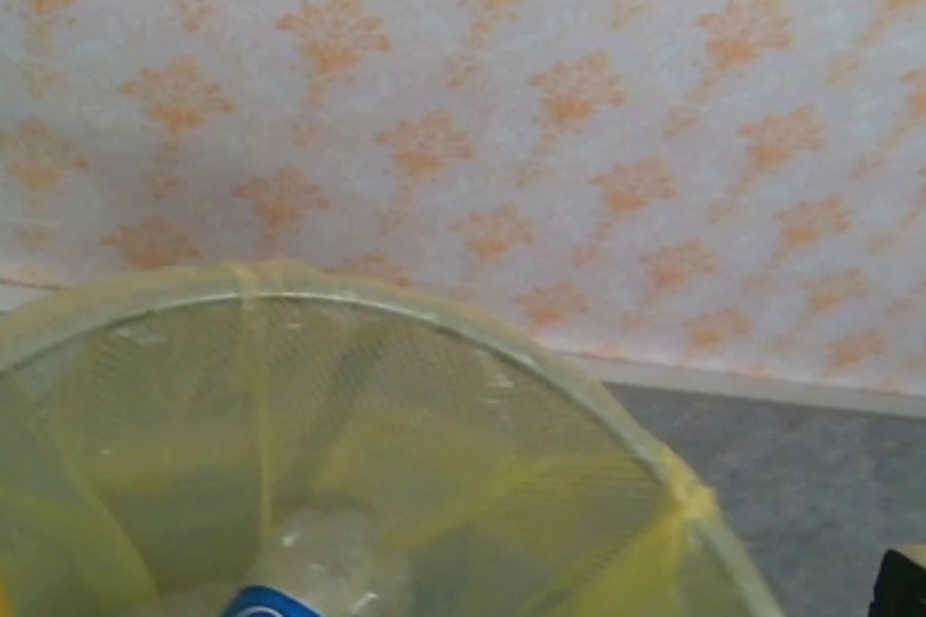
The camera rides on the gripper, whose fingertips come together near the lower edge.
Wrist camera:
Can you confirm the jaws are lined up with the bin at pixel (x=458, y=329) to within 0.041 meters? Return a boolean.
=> false
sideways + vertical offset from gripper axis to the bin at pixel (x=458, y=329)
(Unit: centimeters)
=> right by 0.8 centimeters, down by 6.8 centimeters
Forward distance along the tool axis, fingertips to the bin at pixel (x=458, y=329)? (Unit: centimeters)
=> 17.5 centimeters
